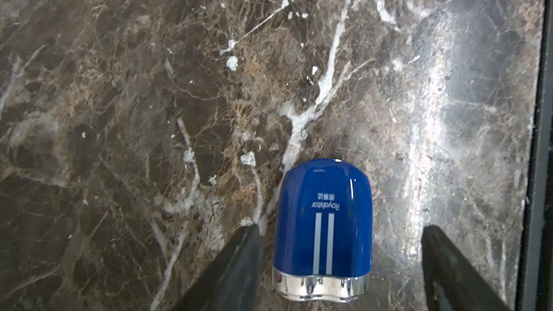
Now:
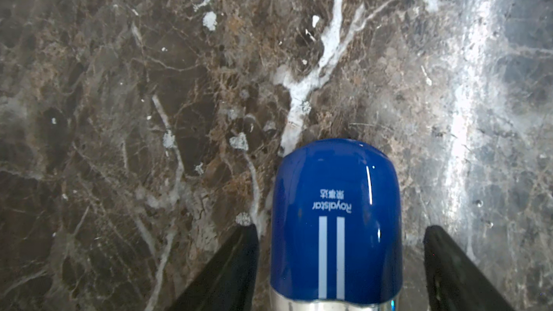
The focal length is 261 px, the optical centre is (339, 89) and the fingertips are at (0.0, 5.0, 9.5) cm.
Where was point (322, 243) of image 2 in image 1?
[317, 232]
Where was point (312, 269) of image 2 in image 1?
[309, 252]
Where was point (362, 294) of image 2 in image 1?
[344, 271]
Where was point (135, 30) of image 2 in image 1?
[168, 64]
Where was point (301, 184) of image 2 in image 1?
[303, 189]
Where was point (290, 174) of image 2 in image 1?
[294, 182]
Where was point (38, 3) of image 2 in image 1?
[82, 35]
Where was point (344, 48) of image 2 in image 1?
[334, 91]
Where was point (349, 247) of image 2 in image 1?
[336, 236]
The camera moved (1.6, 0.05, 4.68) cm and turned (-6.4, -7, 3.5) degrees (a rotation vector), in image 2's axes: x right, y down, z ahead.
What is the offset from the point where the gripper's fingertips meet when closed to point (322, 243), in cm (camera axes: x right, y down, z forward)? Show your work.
Same point in image 1: (317, 232)
Lens distortion: small
Corrected for the turn = (317, 232) rotated by (6.4, 7, -3.5) degrees = (357, 196)
Disparity in y = 196 - 243 = -47 px
Pixels from centre = 196 - 89 = 107 px
Depth = (focal length * move down - pixels from centre * move ahead) / disparity = (261 * 0.05 - 107 * 4.68) / (-47) = (13.05 - 500.76) / (-47) = -487.71 / (-47) = 10.4 cm
Right of the camera ≈ -0.7 cm
Down from the camera ≈ 5.7 cm
From the fingertips = (right, down, depth) - fingertips = (-0.7, 5.7, 10.4) - (0.0, 5.0, 9.5) = (-0.7, 0.7, 0.9) cm
Would the fingertips close on that exact spot? maybe
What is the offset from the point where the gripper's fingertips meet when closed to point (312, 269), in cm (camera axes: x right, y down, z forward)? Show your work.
Same point in image 1: (309, 252)
Lens distortion: small
Corrected for the turn = (309, 252) rotated by (6.4, 7, -3.5) degrees = (350, 214)
Disparity in y = 214 - 269 = -55 px
Pixels from centre = 214 - 89 = 125 px
Depth = (focal length * move down - pixels from centre * move ahead) / disparity = (261 * 0.05 - 125 * 4.68) / (-55) = (13.05 - 585) / (-55) = -571.95 / (-55) = 10.4 cm
Right of the camera ≈ -1.1 cm
Down from the camera ≈ 6.7 cm
From the fingertips = (right, down, depth) - fingertips = (-1.1, 6.7, 10.4) - (0.0, 5.0, 9.5) = (-1.1, 1.7, 0.9) cm
Would the fingertips close on that exact spot? no
